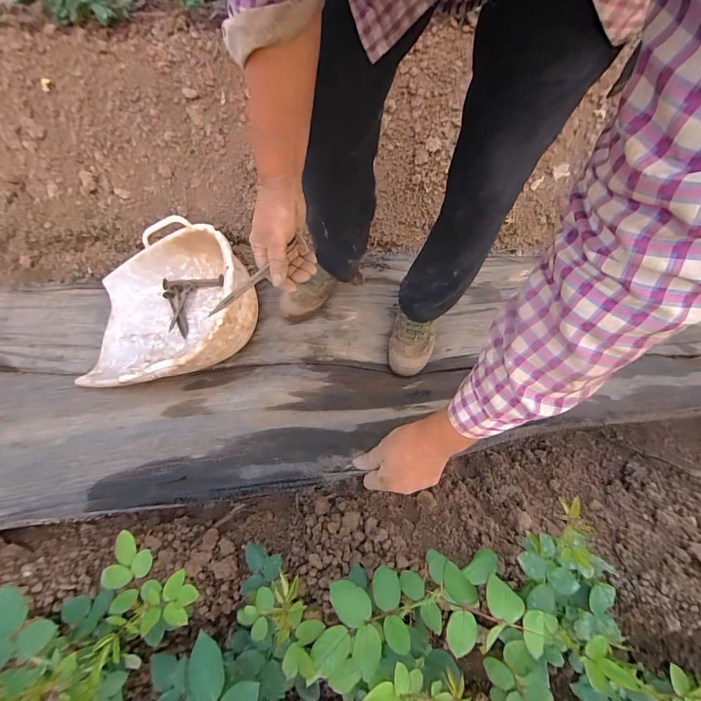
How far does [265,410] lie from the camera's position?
59.3cm

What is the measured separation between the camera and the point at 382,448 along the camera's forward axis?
38.5 centimetres

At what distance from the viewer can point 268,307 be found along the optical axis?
0.89 metres

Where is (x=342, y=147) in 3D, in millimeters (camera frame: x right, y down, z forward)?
(-12, -314, 533)

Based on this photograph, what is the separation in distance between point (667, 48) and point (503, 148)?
0.32 metres

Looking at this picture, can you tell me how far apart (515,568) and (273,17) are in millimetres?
632

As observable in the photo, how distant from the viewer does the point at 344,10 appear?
17.11 inches

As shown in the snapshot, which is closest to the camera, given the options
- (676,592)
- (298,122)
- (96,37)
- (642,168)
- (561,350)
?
(642,168)

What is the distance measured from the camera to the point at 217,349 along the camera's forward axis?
2.369ft

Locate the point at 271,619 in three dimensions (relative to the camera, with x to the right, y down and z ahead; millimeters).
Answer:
(-94, 322, 412)

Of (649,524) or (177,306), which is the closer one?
(649,524)

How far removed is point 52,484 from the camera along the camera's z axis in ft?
1.59

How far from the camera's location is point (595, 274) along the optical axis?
20.3 cm

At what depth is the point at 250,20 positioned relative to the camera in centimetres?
29.7

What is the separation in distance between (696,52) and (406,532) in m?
0.52

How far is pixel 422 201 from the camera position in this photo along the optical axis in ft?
2.97

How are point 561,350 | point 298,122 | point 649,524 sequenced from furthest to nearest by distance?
point 649,524, point 298,122, point 561,350

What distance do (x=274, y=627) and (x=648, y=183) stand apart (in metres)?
0.52

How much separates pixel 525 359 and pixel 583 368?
35 millimetres

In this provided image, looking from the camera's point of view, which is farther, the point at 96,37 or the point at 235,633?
the point at 96,37

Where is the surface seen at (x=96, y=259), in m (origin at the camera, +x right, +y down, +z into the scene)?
(-0.717, -0.257, 0.973)

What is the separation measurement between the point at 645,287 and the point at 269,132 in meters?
0.36

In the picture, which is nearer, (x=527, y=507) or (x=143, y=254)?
(x=527, y=507)
